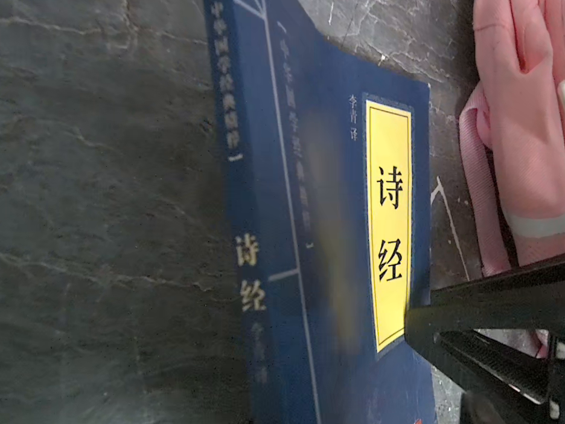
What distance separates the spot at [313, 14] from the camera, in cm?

About 15.9 centimetres.

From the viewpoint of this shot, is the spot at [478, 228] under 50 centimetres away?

Yes.

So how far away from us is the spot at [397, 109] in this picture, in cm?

About 17.1 centimetres.

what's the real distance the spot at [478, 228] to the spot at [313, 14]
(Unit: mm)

About 138 millimetres.

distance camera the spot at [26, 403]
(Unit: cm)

About 11.4 centimetres.

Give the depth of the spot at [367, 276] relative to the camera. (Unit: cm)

About 14.6 centimetres.

